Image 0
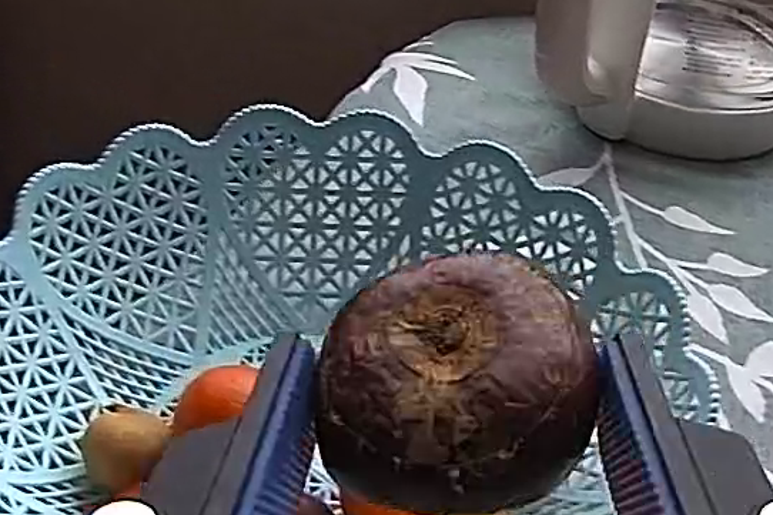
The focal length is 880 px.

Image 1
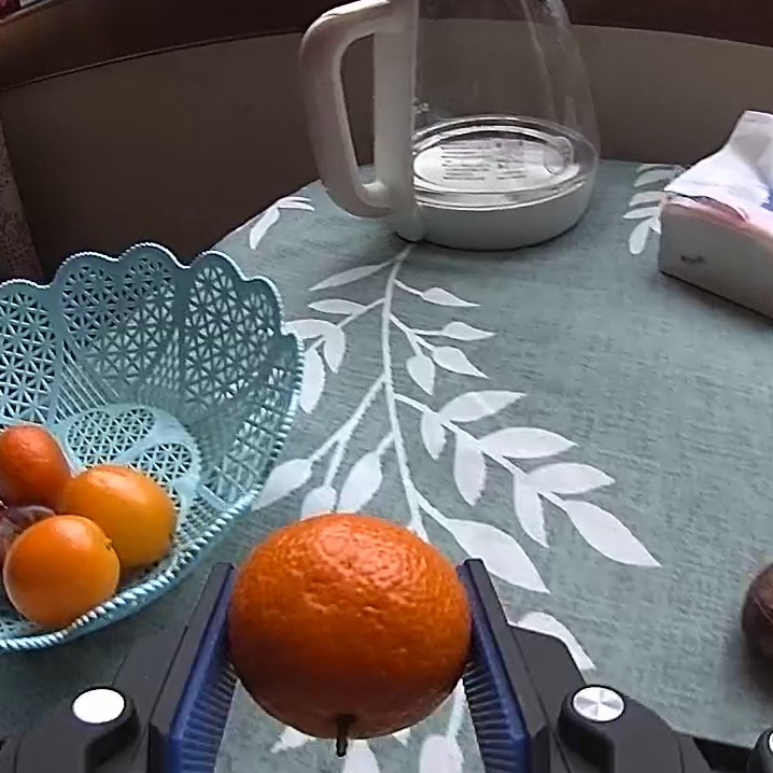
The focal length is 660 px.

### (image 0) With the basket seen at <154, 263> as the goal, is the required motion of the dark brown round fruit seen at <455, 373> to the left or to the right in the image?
left

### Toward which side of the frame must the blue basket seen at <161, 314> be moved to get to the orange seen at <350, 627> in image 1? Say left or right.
right

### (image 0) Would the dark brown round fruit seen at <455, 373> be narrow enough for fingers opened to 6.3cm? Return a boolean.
true

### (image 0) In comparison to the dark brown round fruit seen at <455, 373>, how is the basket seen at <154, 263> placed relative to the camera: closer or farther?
farther

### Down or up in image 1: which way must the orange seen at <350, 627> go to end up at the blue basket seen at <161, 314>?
up

